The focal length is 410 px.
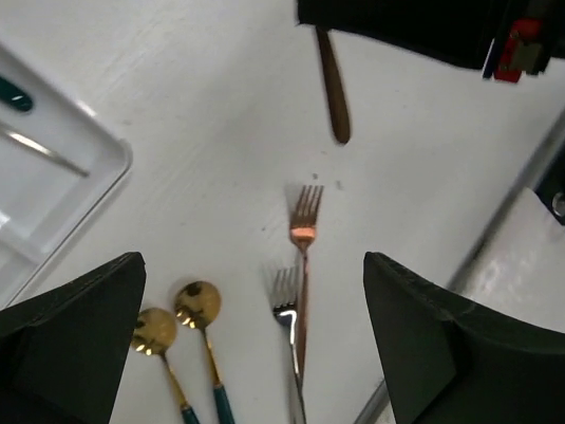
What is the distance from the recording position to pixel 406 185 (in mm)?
437

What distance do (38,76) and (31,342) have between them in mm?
285

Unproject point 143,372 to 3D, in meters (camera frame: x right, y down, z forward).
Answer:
(-0.120, 0.138, 0.348)

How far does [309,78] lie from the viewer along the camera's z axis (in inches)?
15.13

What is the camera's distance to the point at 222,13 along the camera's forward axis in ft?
1.144

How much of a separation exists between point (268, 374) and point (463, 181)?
0.972 feet

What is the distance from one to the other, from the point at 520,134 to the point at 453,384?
19.70 inches

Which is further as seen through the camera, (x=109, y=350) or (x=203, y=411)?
(x=203, y=411)

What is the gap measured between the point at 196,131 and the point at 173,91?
3.7cm

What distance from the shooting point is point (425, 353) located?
9.1 centimetres

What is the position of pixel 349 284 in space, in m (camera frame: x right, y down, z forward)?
(0.067, 0.074, 0.421)

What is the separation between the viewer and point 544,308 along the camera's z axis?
0.533m

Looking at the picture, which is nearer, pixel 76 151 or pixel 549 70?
pixel 76 151

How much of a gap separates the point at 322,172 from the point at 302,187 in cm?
2.5

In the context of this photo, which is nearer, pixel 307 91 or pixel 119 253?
pixel 119 253

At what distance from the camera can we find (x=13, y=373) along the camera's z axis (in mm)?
72

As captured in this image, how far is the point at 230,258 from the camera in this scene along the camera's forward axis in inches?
14.56

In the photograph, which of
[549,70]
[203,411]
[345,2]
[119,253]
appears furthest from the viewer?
[549,70]

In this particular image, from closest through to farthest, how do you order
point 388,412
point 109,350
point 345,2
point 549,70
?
point 109,350 < point 345,2 < point 388,412 < point 549,70

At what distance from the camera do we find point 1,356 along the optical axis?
2.72 inches

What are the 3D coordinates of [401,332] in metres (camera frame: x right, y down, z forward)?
(0.031, 0.031, 0.107)

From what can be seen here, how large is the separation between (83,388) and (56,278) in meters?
0.252

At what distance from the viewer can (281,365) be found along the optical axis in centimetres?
39.9
